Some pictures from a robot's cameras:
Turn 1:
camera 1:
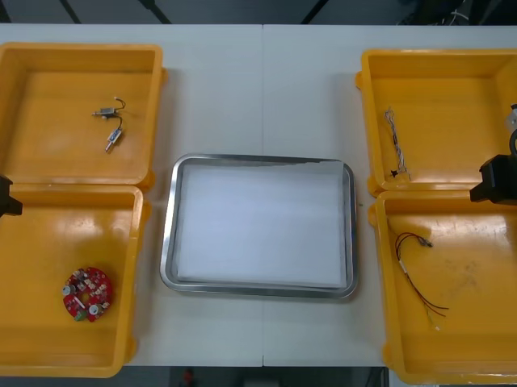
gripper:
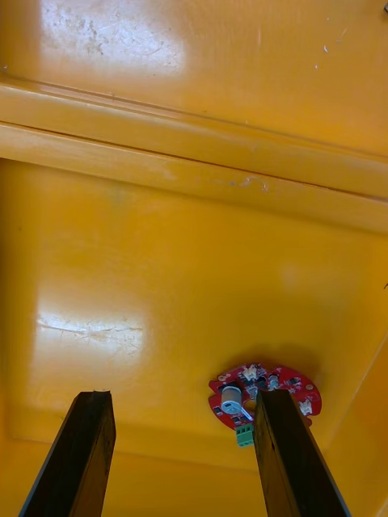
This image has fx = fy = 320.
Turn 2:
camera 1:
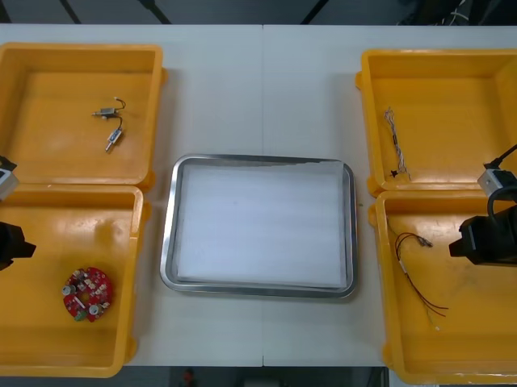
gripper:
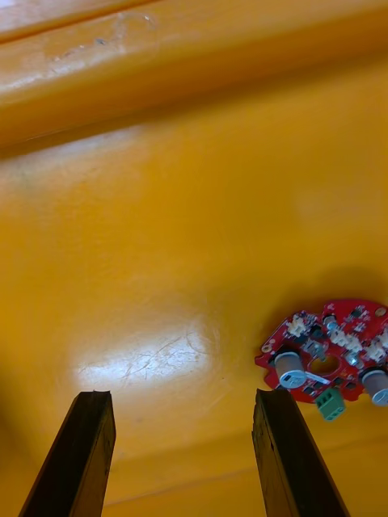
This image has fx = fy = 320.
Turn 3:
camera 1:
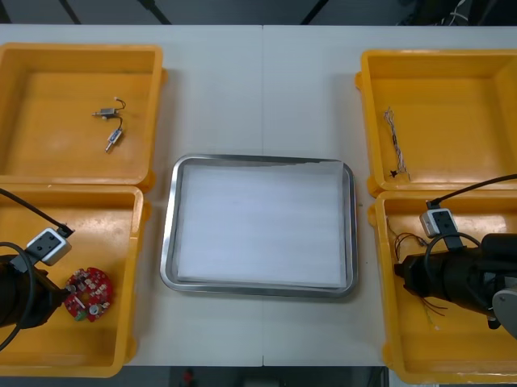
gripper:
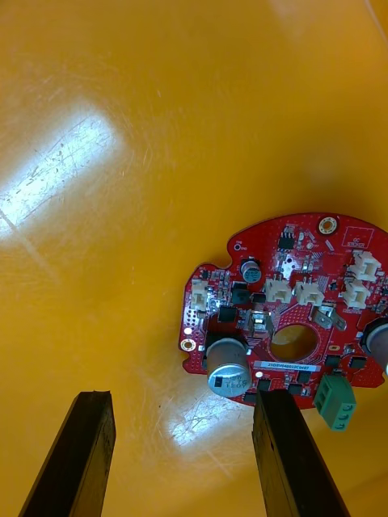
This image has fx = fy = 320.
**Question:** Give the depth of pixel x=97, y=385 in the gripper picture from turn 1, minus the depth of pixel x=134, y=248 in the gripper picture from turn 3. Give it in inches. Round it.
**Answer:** 6 inches.

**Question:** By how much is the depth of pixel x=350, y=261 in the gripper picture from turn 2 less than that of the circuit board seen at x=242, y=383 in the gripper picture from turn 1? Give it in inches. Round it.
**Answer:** 3 inches.

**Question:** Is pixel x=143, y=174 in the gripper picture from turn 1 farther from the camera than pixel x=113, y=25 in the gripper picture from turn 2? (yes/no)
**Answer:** Yes.

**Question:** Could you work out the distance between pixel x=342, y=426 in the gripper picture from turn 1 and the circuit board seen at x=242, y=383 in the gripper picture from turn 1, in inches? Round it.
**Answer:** About 4 inches.

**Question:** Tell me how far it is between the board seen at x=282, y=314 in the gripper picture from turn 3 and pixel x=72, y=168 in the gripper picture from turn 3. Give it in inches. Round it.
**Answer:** About 4 inches.

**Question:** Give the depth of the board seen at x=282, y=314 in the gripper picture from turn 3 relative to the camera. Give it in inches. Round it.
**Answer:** About 5 inches.

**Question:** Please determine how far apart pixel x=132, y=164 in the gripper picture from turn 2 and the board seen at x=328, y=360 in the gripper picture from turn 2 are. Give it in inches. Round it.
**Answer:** About 7 inches.

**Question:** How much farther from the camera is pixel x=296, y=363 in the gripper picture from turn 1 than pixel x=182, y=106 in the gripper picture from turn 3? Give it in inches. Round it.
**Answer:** 6 inches.

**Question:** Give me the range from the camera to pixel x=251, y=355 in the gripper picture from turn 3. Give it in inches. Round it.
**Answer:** About 5 inches.

